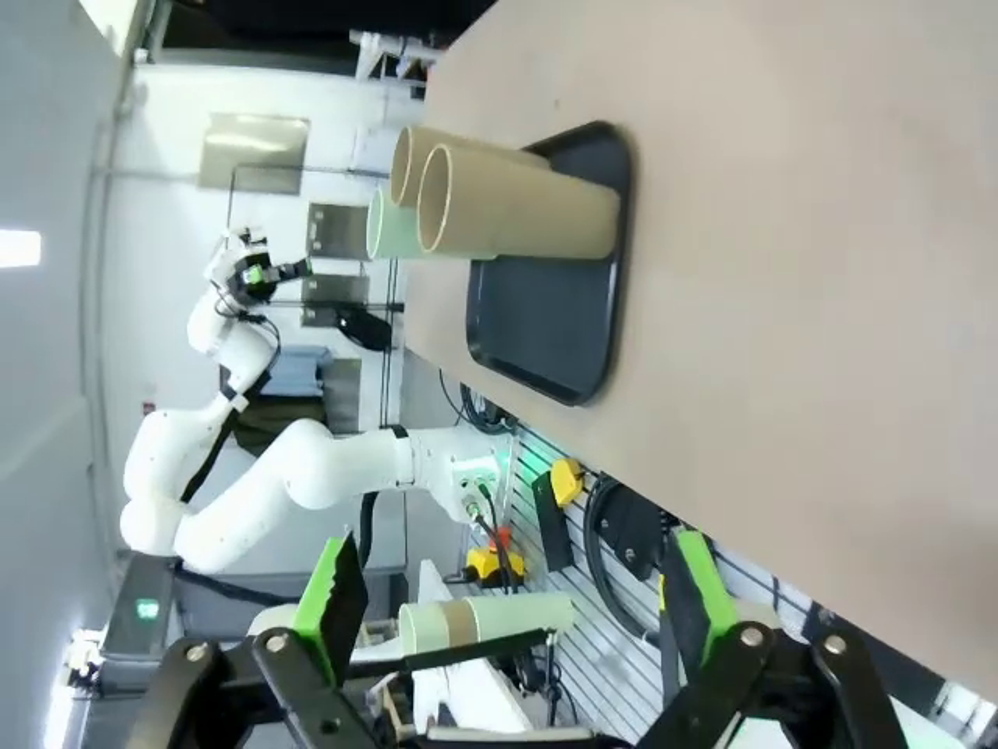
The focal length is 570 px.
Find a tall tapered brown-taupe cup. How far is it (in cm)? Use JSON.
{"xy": [490, 203], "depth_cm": 40.1}
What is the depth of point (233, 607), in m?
4.391
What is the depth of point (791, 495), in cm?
30.5
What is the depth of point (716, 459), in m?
0.364
